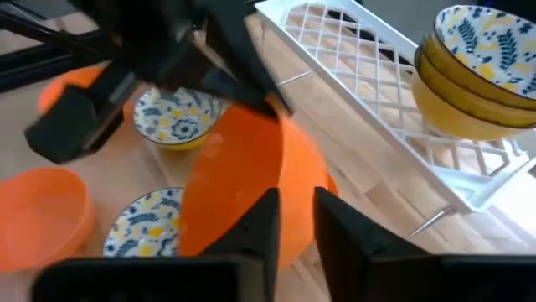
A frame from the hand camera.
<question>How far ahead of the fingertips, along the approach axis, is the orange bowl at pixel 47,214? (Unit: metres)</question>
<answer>I'd say 0.193 m.</answer>
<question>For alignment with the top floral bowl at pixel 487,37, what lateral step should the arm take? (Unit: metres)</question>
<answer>Roughly 0.192 m to the right.</answer>
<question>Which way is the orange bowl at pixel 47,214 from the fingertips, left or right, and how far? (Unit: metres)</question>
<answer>I'd say 0.296 m to the left.</answer>
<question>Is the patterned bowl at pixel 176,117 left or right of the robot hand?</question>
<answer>Left, I think.</answer>
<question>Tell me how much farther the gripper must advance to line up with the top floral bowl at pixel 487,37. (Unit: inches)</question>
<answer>7.2 in or so.</answer>
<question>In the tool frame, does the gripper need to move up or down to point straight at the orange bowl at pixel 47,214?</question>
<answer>In the gripper frame, pointing straight at the orange bowl at pixel 47,214 requires the gripper to move down.</answer>
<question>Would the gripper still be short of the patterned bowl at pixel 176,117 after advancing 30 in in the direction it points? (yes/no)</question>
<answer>no</answer>
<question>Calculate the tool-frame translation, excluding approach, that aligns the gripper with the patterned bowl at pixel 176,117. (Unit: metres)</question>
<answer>Move 0.165 m to the left and 0.046 m down.</answer>
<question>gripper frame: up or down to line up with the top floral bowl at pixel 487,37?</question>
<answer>You'd move up.</answer>
